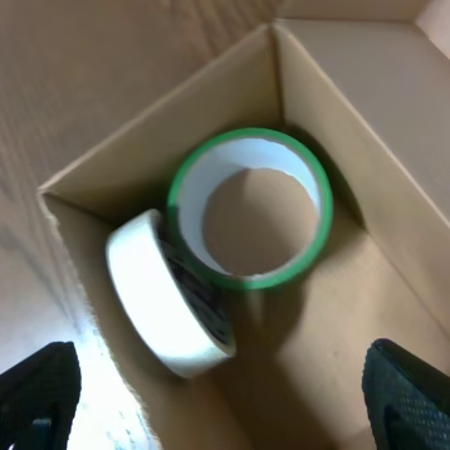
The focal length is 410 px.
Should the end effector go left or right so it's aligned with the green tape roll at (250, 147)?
right
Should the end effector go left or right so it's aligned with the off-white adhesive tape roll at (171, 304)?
left
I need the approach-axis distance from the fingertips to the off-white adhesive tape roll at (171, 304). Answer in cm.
7 centimetres
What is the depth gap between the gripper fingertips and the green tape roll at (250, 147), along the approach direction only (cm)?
16 centimetres
